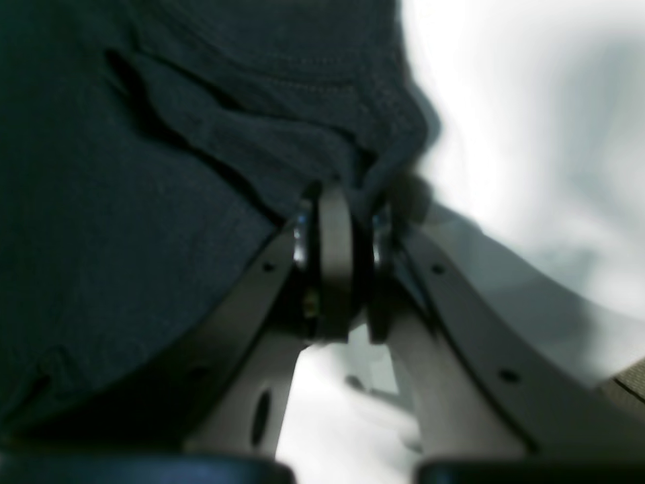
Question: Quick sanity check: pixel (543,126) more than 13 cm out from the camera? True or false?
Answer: false

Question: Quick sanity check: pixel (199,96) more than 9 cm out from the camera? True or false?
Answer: true

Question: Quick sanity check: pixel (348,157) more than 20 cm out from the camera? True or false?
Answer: false

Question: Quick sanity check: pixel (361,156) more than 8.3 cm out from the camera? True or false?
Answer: true

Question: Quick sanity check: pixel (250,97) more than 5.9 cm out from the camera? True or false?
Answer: true

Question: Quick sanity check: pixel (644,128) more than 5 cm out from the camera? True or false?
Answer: true

